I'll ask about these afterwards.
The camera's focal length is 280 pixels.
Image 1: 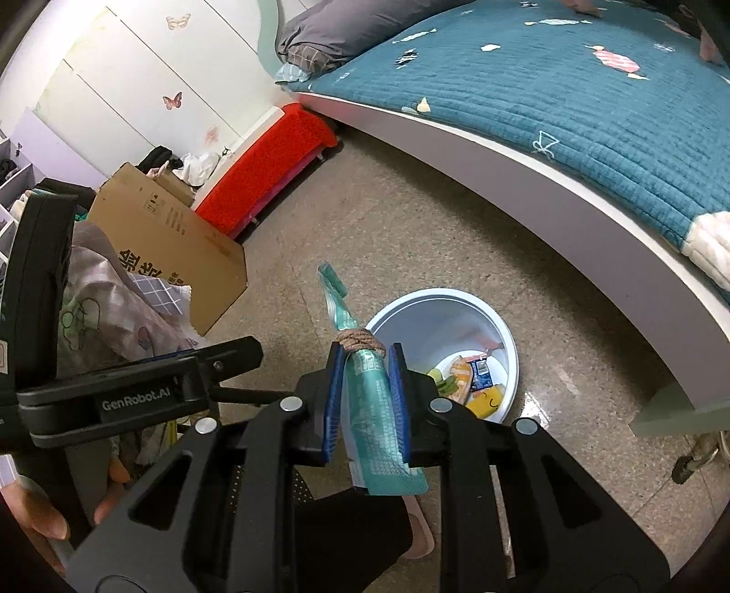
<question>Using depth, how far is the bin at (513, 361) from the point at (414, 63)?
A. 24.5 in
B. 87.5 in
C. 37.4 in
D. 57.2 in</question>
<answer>A.</answer>
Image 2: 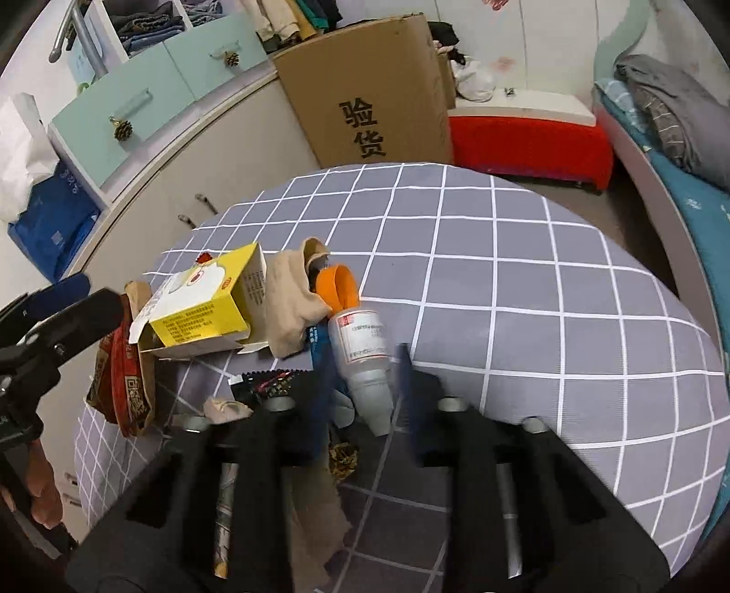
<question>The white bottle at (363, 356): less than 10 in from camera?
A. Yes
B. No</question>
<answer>A.</answer>
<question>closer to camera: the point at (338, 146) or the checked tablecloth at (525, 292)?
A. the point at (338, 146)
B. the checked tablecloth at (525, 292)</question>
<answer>B.</answer>
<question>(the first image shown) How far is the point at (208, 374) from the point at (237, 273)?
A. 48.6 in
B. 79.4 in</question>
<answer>A.</answer>
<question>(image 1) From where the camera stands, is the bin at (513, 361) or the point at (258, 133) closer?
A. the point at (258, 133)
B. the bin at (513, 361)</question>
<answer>B.</answer>
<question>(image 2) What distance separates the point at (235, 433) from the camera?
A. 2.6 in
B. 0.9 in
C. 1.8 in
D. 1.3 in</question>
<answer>A.</answer>
